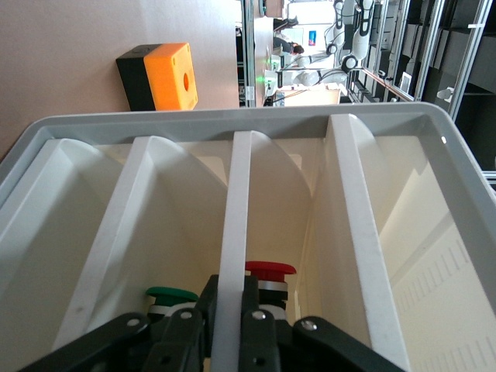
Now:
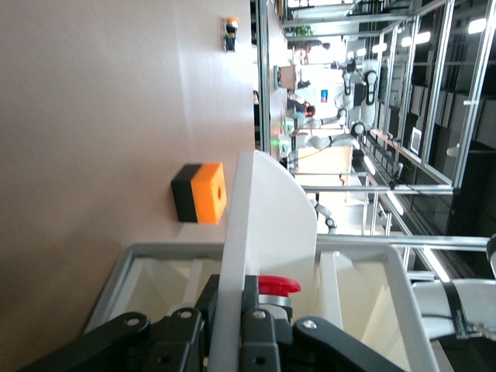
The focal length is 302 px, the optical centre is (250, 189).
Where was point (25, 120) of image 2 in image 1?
out of view
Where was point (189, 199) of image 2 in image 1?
[144, 86]
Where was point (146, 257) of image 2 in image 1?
[66, 139]
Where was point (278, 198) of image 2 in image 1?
out of view
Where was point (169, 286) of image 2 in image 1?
[110, 185]
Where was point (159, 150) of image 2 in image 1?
[90, 1]
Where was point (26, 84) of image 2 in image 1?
out of view
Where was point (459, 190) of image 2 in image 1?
hidden
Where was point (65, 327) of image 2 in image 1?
out of view
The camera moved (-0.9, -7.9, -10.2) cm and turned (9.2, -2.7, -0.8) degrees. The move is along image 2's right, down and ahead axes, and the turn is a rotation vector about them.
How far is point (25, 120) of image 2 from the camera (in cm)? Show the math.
In image 1: out of view, so can't triangulate
Depth: about 21.0 cm
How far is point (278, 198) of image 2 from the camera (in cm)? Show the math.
In image 1: out of view, so can't triangulate
Depth: about 24.2 cm
